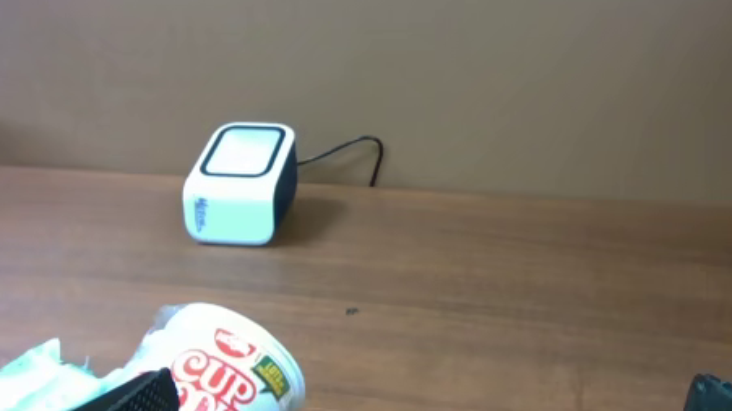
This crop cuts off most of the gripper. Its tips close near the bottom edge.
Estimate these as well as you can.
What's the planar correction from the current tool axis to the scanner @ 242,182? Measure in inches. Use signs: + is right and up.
[-7.1, -4.6]
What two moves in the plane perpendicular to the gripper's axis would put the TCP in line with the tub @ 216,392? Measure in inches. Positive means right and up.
[-3.9, -4.2]
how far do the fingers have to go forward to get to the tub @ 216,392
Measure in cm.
11.1
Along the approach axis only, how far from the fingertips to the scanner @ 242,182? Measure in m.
0.389
